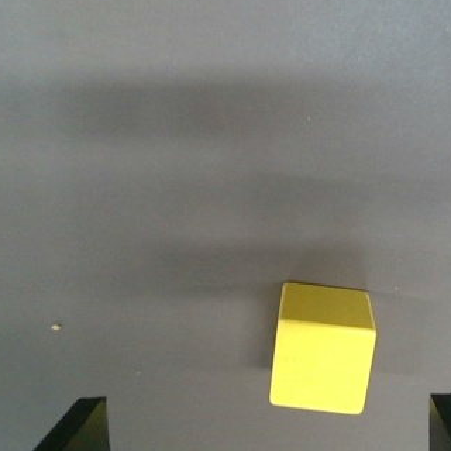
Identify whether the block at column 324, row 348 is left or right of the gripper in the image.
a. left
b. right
b
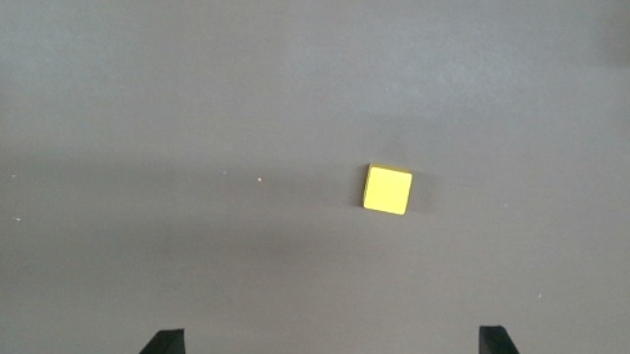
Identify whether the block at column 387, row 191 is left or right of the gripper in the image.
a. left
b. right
b
